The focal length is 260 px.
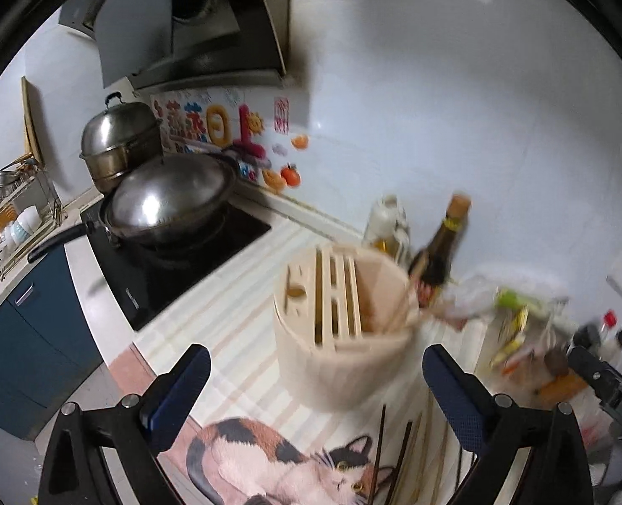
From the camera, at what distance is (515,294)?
33.2 cm

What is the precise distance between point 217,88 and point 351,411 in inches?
31.29

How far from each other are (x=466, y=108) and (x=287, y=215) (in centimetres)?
49.4

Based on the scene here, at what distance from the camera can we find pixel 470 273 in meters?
0.43

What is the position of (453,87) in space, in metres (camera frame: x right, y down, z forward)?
(0.208, -0.250, 0.282)

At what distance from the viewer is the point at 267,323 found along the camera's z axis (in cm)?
44.0

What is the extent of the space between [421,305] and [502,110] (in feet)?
1.24

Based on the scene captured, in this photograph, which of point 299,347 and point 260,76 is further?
point 260,76

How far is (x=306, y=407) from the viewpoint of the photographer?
0.33 m

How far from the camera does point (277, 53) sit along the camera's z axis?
1.071ft

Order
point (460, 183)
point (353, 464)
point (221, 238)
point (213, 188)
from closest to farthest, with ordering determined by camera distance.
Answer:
point (353, 464) < point (460, 183) < point (213, 188) < point (221, 238)

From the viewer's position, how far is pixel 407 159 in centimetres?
40.4

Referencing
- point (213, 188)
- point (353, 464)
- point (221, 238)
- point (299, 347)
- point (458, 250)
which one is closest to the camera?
point (299, 347)

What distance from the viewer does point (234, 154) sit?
24.54 inches

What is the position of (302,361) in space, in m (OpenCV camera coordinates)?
(-0.008, 0.099, 0.220)

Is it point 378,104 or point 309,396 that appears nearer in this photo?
point 309,396

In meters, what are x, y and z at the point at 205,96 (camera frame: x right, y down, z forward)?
(-0.310, -0.466, 0.612)

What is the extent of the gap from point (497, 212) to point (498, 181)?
5.6 centimetres

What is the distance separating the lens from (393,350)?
203 mm

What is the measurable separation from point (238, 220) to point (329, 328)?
506mm

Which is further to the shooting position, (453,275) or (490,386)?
(453,275)

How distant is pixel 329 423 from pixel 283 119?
0.58 meters

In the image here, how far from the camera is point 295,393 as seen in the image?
31.6cm
